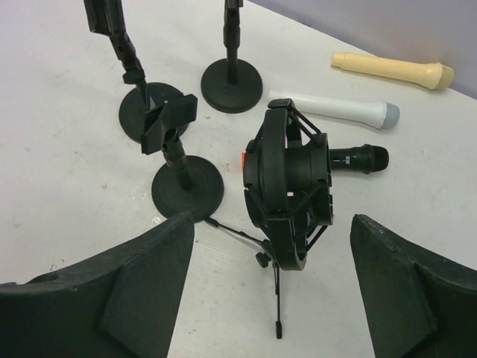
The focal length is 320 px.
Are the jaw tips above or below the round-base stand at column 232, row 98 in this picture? Below.
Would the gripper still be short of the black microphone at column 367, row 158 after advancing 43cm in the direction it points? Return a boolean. False
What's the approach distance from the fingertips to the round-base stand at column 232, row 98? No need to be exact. Approximately 39cm.
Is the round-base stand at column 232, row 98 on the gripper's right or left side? Left.
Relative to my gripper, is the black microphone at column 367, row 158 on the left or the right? Right.
